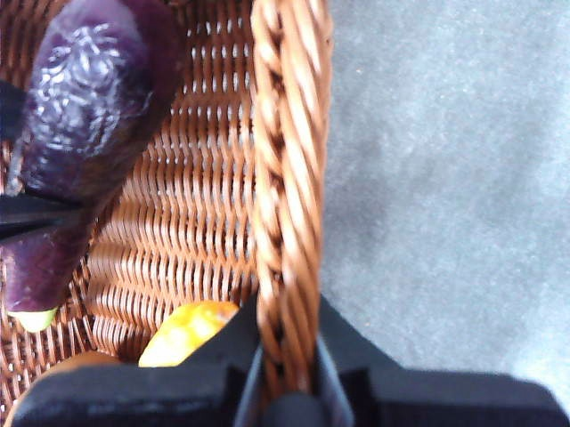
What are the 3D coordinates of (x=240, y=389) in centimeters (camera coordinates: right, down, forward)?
(-0.8, 2.9, 6.5)

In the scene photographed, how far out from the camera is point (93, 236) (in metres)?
0.227

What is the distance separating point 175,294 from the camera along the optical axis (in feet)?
0.627

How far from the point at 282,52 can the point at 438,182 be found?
121mm

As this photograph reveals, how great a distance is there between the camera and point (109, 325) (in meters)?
0.218

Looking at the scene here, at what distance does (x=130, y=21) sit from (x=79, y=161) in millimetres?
49

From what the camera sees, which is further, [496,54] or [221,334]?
[496,54]

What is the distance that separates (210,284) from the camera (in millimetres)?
180

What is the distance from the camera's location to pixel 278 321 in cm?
8.9

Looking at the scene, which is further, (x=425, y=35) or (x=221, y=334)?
(x=425, y=35)

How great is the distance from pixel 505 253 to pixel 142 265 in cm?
16.8

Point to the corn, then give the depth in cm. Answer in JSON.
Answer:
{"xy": [183, 334], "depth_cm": 14.4}

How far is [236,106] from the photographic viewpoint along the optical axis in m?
0.175

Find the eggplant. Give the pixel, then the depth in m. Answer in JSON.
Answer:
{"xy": [81, 99], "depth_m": 0.126}

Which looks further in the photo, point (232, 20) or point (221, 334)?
point (232, 20)

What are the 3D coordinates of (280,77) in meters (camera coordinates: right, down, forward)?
(-0.002, -0.029, 0.087)

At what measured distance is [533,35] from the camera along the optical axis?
0.547ft

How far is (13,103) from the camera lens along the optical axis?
0.179 m

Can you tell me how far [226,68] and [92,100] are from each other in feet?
0.222
